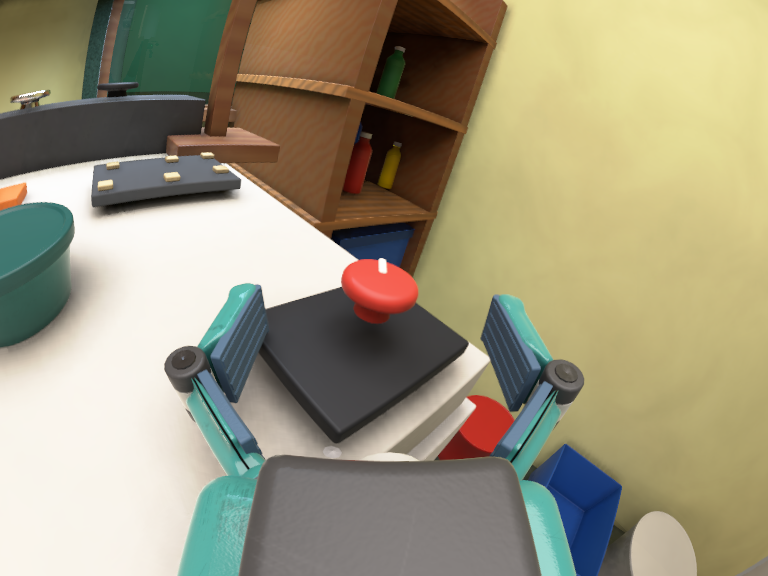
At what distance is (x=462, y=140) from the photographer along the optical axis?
110.1 centimetres

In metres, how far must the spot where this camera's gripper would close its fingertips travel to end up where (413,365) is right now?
0.035

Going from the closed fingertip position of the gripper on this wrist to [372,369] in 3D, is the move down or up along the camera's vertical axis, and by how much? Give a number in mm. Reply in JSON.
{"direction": "down", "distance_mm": 26}

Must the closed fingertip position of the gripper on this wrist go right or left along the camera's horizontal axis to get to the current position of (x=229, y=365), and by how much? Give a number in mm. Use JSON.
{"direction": "left", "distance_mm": 49}

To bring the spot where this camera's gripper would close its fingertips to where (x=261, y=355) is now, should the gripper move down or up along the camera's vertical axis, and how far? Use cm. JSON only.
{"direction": "down", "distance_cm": 2.0}

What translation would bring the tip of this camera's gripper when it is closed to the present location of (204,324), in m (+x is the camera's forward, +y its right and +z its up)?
(0.021, -0.095, -0.010)

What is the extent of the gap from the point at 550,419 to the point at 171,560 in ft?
0.431

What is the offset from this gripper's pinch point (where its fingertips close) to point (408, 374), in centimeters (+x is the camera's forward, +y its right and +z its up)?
(0.8, 1.4, -2.9)

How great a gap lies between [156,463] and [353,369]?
93mm

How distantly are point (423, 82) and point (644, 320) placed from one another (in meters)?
1.166

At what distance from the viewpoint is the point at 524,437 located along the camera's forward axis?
73mm

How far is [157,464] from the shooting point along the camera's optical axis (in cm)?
8.8

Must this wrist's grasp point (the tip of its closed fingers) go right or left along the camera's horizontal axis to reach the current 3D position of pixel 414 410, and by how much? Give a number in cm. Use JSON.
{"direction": "right", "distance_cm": 1.8}

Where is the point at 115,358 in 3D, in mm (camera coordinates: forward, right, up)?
(116, -130, -34)

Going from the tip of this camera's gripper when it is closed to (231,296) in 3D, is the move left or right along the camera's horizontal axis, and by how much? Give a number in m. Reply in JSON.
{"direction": "left", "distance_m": 0.057}

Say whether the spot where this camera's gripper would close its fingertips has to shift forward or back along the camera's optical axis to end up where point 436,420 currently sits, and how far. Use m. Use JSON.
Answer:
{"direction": "forward", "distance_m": 0.043}

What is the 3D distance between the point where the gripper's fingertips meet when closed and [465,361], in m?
0.088

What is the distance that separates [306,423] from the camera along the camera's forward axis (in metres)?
0.129

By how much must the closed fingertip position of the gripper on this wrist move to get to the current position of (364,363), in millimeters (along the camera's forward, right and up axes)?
(6, -6, -24)

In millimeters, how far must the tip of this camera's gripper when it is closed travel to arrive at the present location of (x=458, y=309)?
1195
